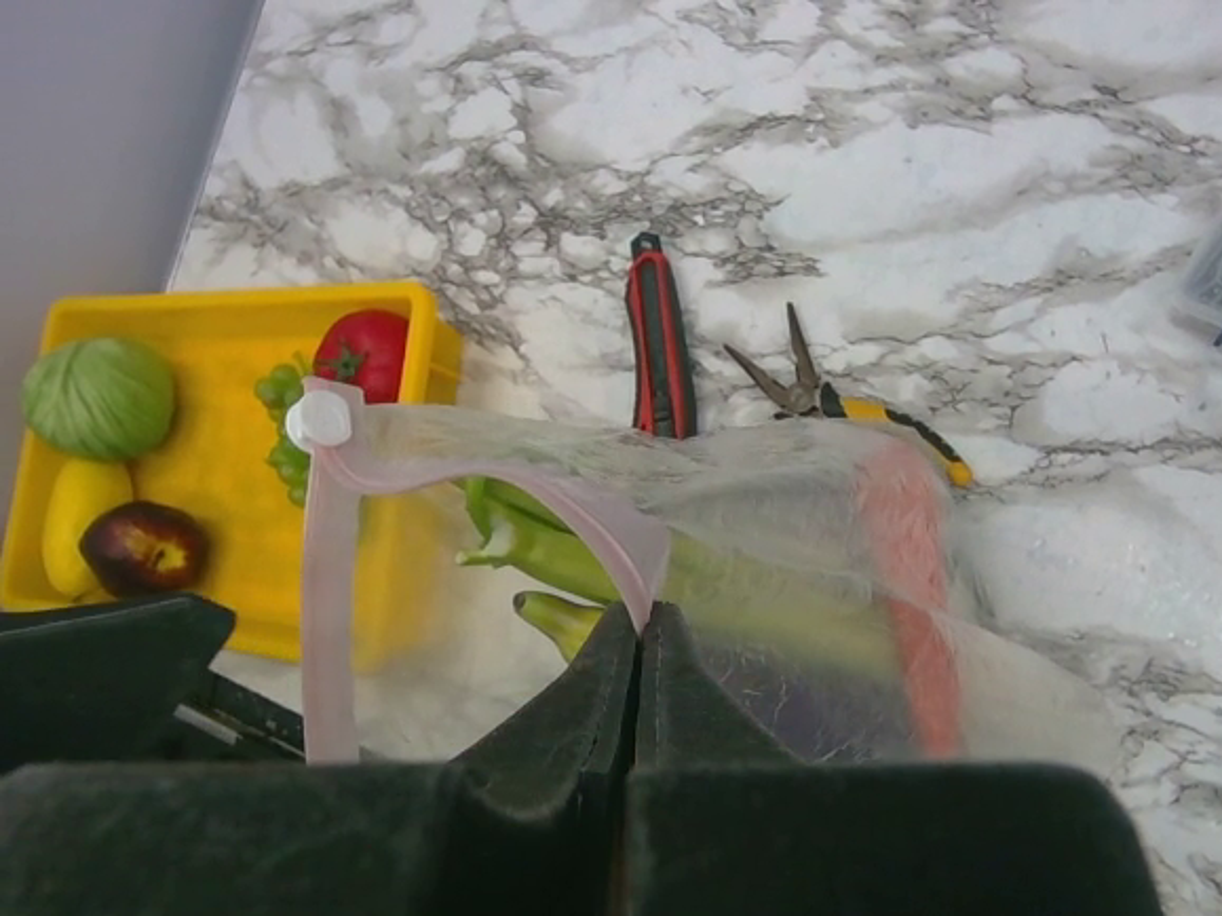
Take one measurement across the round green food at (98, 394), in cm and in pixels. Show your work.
True span ≈ 9.0 cm
Opposite edges: (98, 338), (98, 459)
Apparent span = 459 − 338 = 121 px
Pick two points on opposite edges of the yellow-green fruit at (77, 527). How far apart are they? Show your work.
True span ≈ 10.2 cm
Opposite edges: (54, 589), (103, 463)
Apparent span = √((103 − 54)² + (589 − 463)²) = 135 px
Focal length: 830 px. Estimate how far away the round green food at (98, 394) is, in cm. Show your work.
Distance from the camera = focal length × true span / apparent span = 830 × 9.0 / 121 = 61.7 cm
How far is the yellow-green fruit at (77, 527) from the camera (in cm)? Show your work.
Distance from the camera = focal length × true span / apparent span = 830 × 10.2 / 135 = 62.7 cm
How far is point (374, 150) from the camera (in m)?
0.632
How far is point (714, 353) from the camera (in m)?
0.510
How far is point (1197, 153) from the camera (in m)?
0.429
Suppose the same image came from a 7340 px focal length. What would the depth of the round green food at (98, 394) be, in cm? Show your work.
Distance from the camera = focal length × true span / apparent span = 7340 × 9.0 / 121 = 546.0 cm
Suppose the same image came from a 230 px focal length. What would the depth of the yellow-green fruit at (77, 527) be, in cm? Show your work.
Distance from the camera = focal length × true span / apparent span = 230 × 10.2 / 135 = 17.4 cm
